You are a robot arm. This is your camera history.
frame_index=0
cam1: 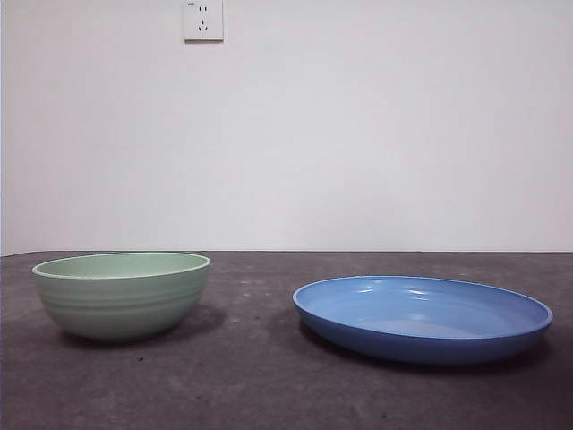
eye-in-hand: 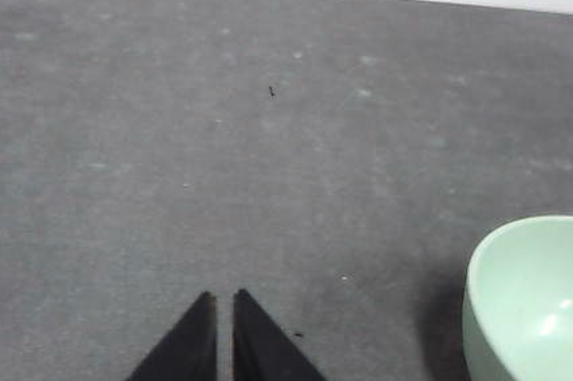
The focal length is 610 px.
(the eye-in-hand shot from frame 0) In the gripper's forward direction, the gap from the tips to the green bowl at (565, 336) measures 5.1 inches.
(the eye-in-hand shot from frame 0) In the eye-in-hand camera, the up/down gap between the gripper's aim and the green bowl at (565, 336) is 4.0 inches down.
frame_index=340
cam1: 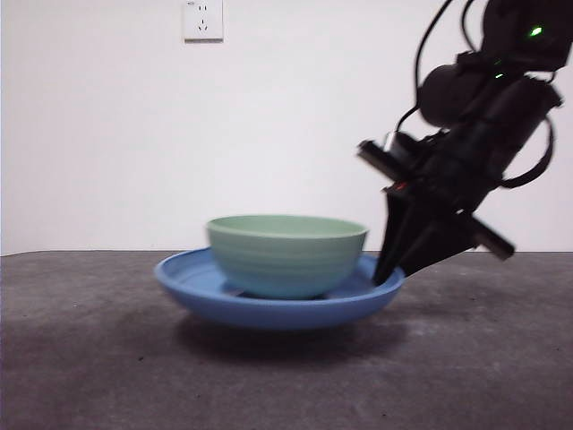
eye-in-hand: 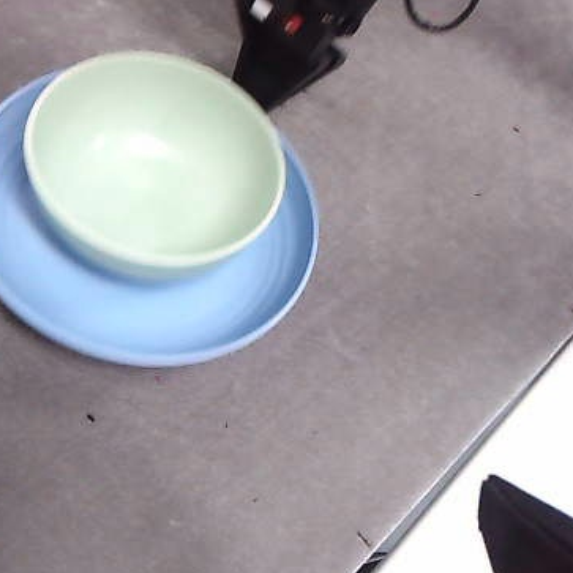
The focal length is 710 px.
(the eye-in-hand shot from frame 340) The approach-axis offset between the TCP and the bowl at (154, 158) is 13.9 inches.
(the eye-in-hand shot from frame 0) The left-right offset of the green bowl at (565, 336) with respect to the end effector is 6.1 inches right.
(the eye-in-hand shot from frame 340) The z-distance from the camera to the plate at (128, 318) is 15.9 inches.
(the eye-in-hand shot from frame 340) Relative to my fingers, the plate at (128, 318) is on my left.
